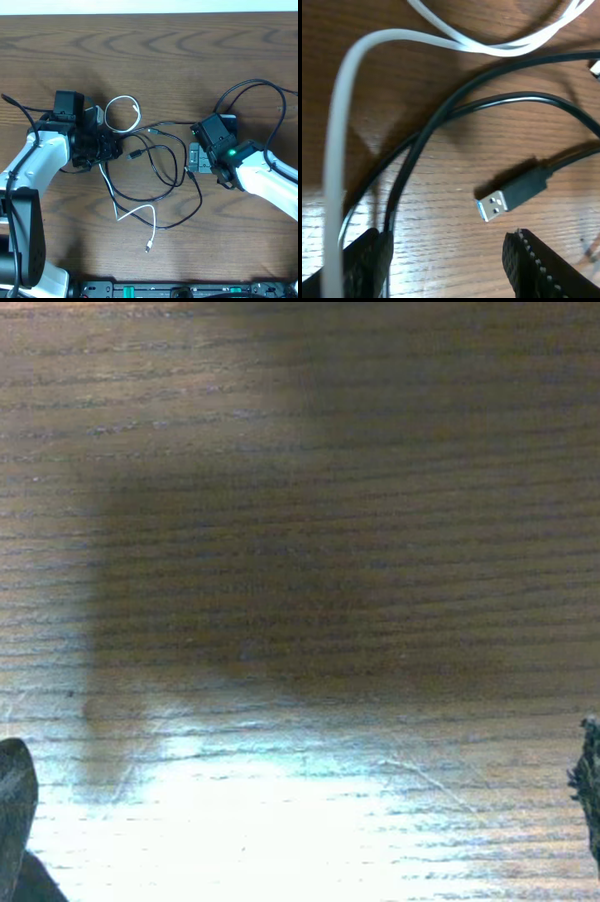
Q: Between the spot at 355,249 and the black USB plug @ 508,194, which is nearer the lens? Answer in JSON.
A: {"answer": "spot at 355,249"}
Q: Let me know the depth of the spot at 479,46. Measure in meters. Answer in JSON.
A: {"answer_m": 0.110}
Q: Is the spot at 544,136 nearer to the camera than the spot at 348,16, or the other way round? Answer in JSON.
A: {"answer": "spot at 348,16"}
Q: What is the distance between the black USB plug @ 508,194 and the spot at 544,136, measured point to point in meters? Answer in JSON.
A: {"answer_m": 0.038}
